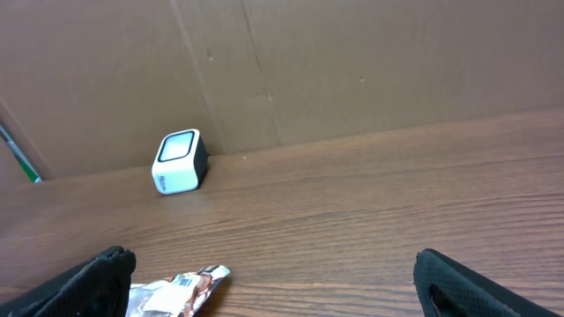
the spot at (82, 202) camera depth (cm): 65.2
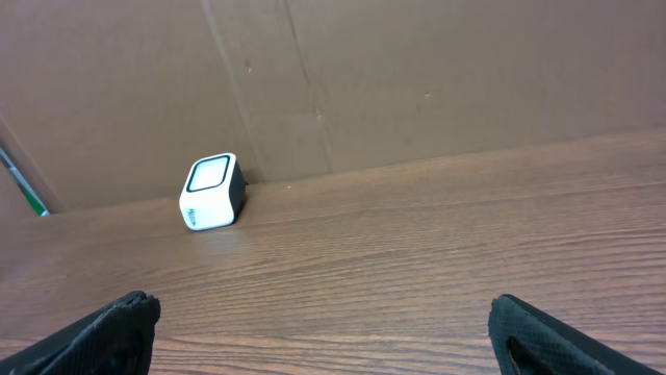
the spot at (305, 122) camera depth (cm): 62.8
